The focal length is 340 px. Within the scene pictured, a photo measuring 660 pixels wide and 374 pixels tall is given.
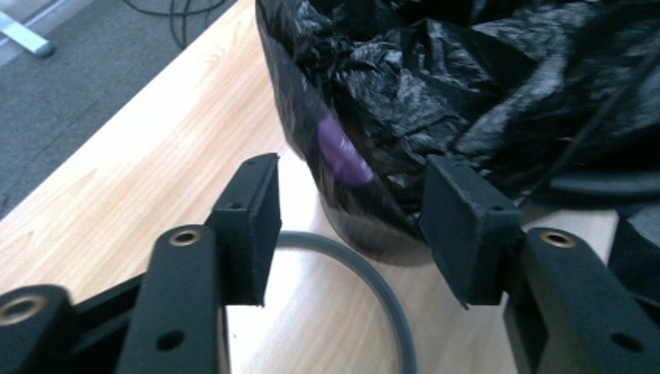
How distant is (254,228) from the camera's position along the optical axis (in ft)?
0.266

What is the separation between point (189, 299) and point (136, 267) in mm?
357

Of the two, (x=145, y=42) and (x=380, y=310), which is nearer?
(x=380, y=310)

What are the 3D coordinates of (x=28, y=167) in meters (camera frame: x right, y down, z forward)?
(-0.971, -0.063, 1.081)

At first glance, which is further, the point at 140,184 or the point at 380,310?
the point at 140,184

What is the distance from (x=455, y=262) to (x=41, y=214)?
1.514 feet

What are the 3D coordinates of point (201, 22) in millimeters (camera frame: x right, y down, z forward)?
(-525, -672, 1373)

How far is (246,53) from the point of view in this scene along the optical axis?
19.09 inches

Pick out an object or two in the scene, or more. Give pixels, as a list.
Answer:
- bag (467, 86)
- ring (374, 281)

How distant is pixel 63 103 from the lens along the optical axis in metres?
1.188

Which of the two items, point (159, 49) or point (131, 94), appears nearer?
point (131, 94)

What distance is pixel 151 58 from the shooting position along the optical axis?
4.221ft

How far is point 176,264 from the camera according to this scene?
0.221ft

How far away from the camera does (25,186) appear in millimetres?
1054

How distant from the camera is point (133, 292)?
0.238 ft

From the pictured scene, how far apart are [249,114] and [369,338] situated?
305mm

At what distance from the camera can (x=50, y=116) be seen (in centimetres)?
116.5

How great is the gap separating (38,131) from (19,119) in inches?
3.60
